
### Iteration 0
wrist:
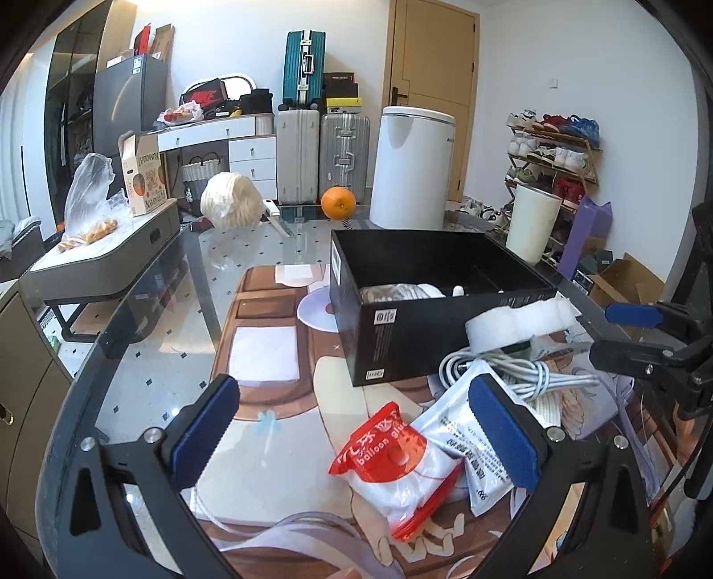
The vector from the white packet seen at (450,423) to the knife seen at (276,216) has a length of 468 millimeters.
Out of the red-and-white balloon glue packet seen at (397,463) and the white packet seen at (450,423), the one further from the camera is the white packet.

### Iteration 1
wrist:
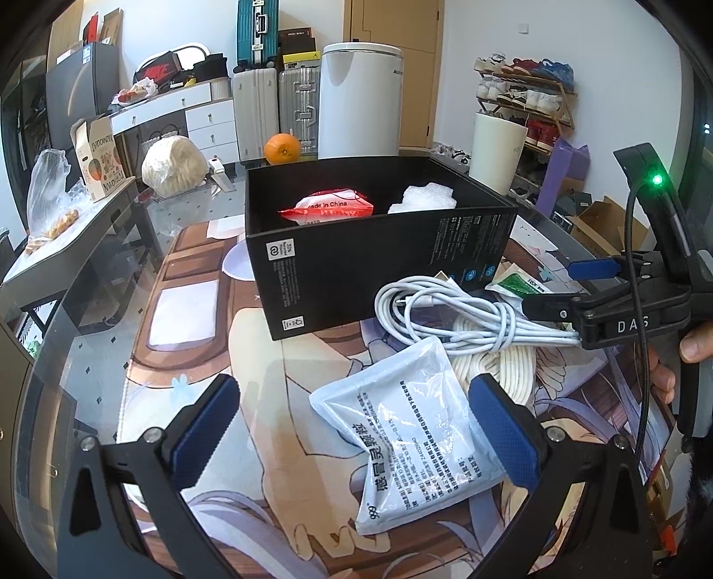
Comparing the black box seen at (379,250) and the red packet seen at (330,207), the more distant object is the red packet.
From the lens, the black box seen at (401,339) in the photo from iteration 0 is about 172 millimeters away.
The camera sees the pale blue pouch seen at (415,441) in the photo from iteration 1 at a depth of 105 millimeters.
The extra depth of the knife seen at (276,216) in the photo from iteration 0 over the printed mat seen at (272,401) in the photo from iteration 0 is 323 millimeters.
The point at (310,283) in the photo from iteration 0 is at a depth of 304 millimeters.
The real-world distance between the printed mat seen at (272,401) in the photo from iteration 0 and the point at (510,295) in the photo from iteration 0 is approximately 186 millimeters.
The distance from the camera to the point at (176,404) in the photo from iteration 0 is 160 millimeters.
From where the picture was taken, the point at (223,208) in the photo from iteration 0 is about 397 millimeters away.
